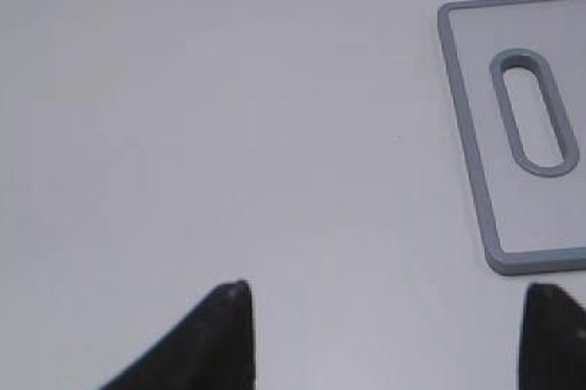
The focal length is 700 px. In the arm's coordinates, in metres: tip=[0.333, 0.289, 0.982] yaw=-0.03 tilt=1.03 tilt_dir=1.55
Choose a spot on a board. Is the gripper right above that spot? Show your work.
Board: at (469, 127)
Spot straight below the gripper: below the picture
Gap right in the picture ≈ 0.054 m
Gap up in the picture ≈ 0.236 m
Picture right, in the arm's axes = (cos(yaw), sin(yaw)) = (cos(-0.03), sin(-0.03)) = (1.000, -0.030)
Picture up, in the arm's axes = (-sin(yaw), cos(yaw)) = (0.030, 1.000)
Move = gap right · picture right + gap up · picture up = 0.054 · (1.000, -0.030) + 0.236 · (0.030, 1.000) = (0.061, 0.234) m
Target = tip + move = (0.333, 0.289) + (0.061, 0.234) = (0.394, 0.523) m
Distance to move = √(0.061² + 0.234²) = 0.242 m
Lined up (within 0.02 m)? 0.242 ≥ 0.02, so no
